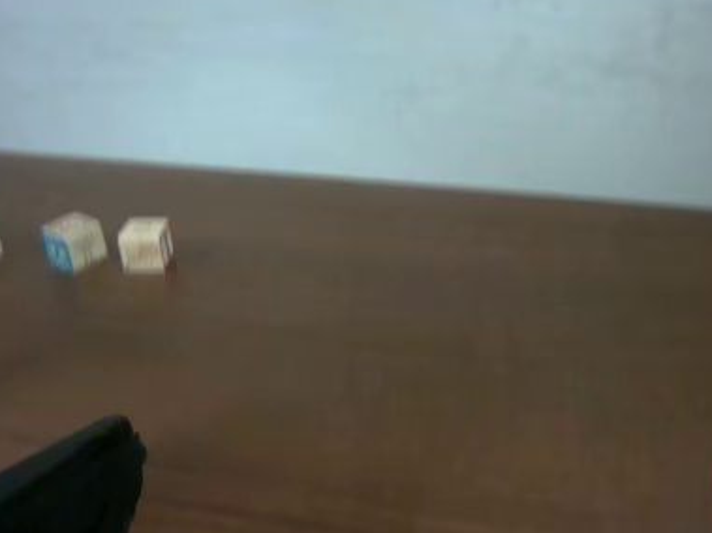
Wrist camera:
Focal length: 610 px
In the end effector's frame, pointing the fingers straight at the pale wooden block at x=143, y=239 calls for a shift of 8.6 inches to the left and 5.1 inches down.
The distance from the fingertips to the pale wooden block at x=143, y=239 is 16.7 inches.
